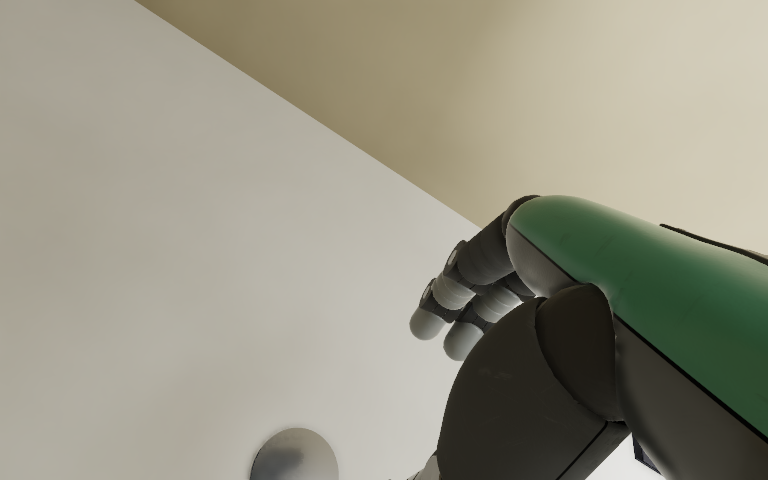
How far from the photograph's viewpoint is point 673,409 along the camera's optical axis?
0.07 m

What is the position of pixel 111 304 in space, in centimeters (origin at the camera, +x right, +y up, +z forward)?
(-22.3, -5.3, 33.2)

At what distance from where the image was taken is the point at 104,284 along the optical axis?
339 millimetres

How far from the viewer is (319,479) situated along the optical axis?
0.32 m

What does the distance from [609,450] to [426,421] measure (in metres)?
0.33

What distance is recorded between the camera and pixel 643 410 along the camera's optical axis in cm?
7.2

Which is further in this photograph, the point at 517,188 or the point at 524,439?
the point at 517,188

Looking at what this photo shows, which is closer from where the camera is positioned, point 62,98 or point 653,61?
point 62,98

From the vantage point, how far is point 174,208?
0.41 meters

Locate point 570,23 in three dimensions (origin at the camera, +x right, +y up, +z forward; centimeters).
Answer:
(31.5, 36.6, 68.6)

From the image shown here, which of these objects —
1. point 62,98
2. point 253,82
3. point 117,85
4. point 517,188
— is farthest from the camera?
point 517,188

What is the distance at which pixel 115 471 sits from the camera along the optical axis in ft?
0.89

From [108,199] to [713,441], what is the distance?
0.46m

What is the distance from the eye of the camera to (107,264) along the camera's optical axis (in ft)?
1.15

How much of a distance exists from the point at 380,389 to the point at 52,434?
250 mm

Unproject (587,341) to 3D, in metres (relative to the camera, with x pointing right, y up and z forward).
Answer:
(0.042, -0.021, 0.084)

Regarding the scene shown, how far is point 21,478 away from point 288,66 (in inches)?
33.10

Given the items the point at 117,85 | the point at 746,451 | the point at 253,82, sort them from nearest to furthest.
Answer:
the point at 746,451 → the point at 117,85 → the point at 253,82

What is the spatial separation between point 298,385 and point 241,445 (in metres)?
0.07

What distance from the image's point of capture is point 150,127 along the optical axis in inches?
18.11

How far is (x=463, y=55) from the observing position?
30.36 inches

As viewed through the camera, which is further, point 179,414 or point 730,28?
point 730,28

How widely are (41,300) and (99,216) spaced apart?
91 millimetres
